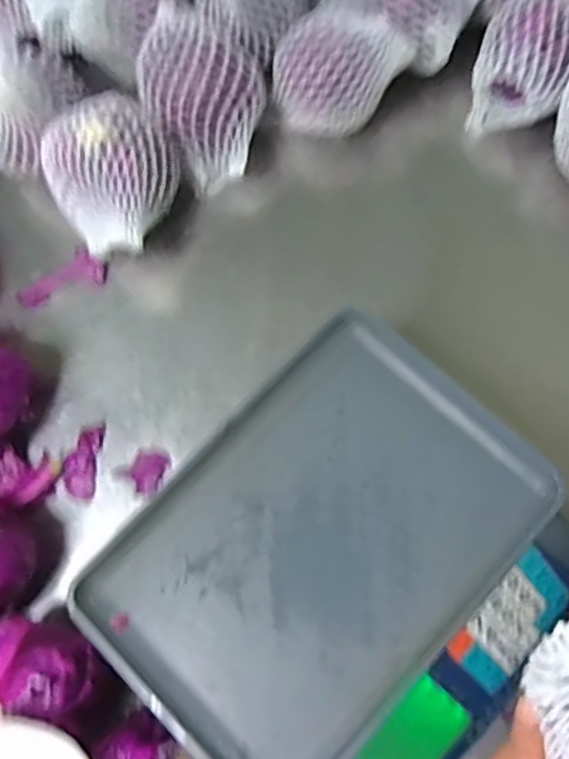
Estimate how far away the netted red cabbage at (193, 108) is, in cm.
67.0
